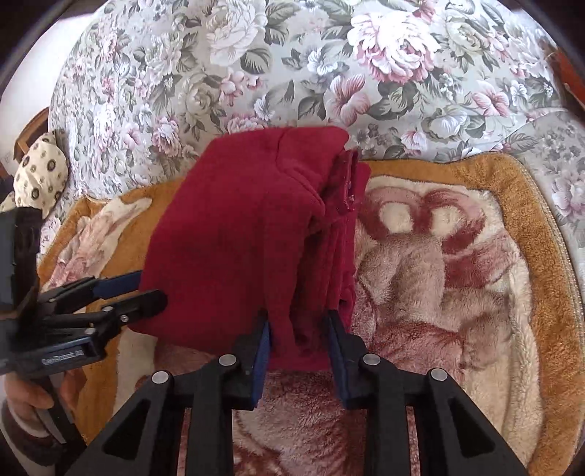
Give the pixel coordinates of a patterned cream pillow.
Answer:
(40, 175)

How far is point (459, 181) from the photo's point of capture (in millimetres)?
212

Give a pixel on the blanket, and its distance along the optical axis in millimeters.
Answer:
[457,256], 158 millimeters

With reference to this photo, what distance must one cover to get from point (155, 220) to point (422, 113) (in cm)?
40.9

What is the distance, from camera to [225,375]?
68mm

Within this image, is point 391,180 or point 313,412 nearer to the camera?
point 313,412

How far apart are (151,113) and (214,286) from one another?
1.258 feet

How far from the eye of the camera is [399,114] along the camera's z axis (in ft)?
0.704

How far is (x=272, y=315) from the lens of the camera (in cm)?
11.0

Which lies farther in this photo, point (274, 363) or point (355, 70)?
point (355, 70)

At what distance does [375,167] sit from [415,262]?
0.152 m

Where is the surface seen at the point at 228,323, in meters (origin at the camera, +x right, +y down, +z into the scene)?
(-0.040, 0.039, 0.131)

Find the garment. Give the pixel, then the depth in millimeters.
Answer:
(237, 238), 141 millimeters

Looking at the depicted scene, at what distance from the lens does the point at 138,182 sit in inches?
15.52

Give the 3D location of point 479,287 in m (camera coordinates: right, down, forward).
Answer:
(0.152, 0.022, 0.138)

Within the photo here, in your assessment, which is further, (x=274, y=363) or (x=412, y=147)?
(x=412, y=147)

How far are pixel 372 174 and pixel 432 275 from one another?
14.9cm

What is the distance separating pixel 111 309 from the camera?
0.370 feet

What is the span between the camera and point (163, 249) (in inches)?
6.29

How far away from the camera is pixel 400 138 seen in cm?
23.8
